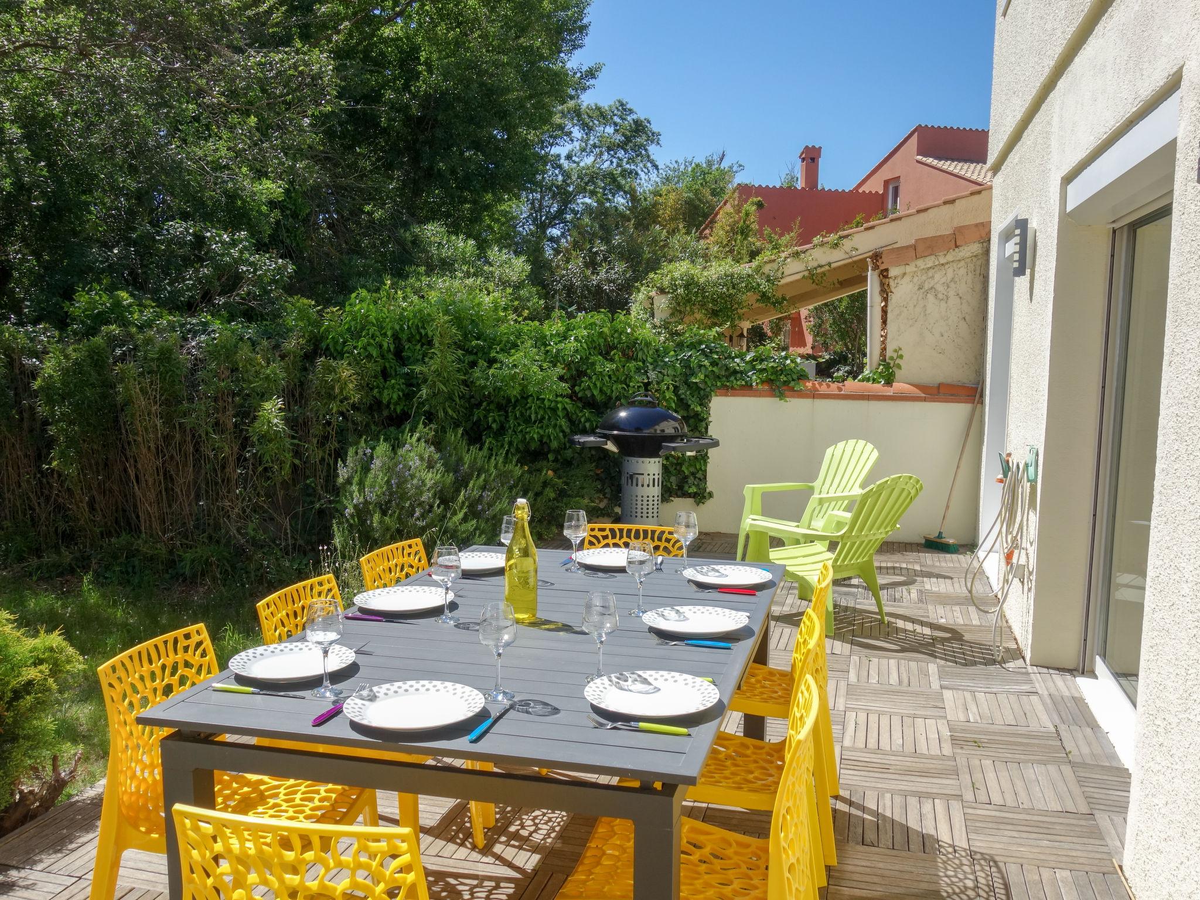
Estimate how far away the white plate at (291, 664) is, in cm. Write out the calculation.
Edges: (228, 666), (355, 658)
True span across the line of sight ≈ 29.4 cm
Span in pixels = √((355 - 228)² + (666 - 658)²) = 127 px
Focal length ≈ 860 px
Depth = focal length × true span / span in pixels = 860 × 29.4 / 127 = 199.1 cm
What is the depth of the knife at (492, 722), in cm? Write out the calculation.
Edges: (468, 742), (515, 701)
True span across the line of sight ≈ 12.0 cm
Span in pixels = √((515 - 468)² + (742 - 701)²) = 62 px
Depth = focal length × true span / span in pixels = 860 × 12.0 / 62 = 166.5 cm
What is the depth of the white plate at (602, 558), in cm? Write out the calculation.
Edges: (576, 558), (626, 560)
True span across the line of sight ≈ 18.1 cm
Span in pixels = √((626 - 576)² + (560 - 558)²) = 50 px
Depth = focal length × true span / span in pixels = 860 × 18.1 / 50 = 311.3 cm
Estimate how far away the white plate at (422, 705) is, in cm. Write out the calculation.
Edges: (343, 705), (484, 705)
True span across the line of sight ≈ 28.4 cm
Span in pixels = 484 - 343 = 141 px
Depth = focal length × true span / span in pixels = 860 × 28.4 / 141 = 173.2 cm
